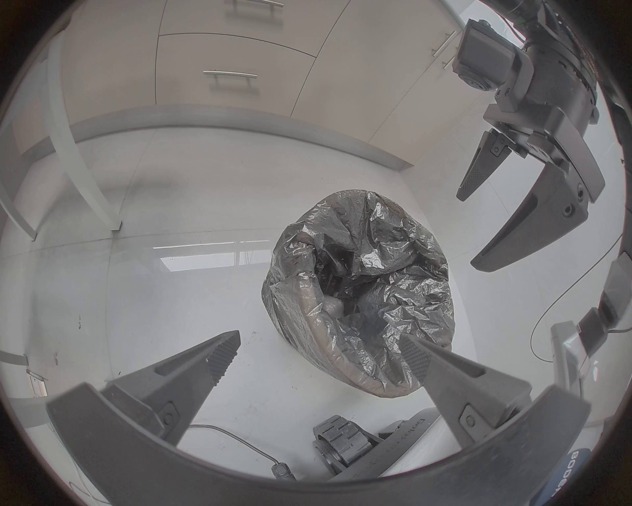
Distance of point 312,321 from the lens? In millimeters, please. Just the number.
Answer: 109
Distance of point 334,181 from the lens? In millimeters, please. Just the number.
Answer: 617
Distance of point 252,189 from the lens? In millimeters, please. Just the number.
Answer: 437
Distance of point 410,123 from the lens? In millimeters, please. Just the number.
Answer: 583
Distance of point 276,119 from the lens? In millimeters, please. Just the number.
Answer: 515
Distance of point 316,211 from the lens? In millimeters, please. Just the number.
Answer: 152
